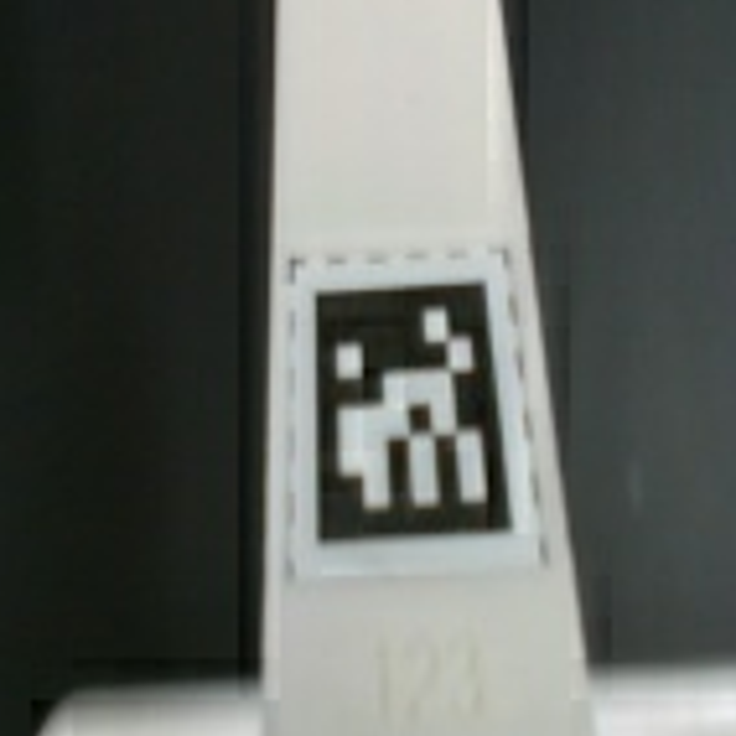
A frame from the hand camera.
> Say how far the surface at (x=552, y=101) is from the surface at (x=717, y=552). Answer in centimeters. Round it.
8 cm
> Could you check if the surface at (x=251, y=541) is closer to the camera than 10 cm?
no
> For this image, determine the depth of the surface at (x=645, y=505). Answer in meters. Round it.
0.22 m
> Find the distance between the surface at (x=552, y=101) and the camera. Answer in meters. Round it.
0.24 m
